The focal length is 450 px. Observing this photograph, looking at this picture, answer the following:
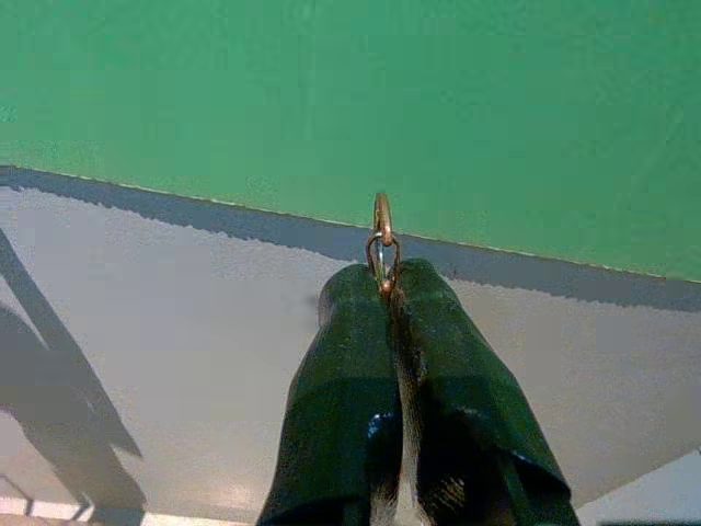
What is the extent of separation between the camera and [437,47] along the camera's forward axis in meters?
0.15

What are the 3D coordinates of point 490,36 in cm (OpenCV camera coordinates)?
(4.5, -7.1, 14.4)

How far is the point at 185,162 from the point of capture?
0.18 meters

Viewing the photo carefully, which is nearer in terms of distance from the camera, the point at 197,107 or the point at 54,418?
the point at 197,107

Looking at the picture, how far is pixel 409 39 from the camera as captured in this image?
0.15 m

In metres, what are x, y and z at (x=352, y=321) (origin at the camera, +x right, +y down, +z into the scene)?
(0.000, 0.011, 0.074)

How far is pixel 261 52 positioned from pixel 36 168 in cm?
11.5

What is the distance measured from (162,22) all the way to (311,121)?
58 millimetres

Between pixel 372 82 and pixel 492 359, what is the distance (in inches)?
4.64

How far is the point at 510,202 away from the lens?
18.7 centimetres

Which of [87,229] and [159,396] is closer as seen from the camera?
[87,229]

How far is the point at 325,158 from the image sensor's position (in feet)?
0.58

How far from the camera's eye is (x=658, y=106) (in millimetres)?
157

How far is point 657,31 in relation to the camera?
0.462 ft

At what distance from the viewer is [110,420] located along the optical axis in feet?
1.27

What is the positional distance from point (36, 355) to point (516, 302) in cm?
32.2

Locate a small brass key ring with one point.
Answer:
(382, 232)

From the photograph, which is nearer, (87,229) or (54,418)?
(87,229)
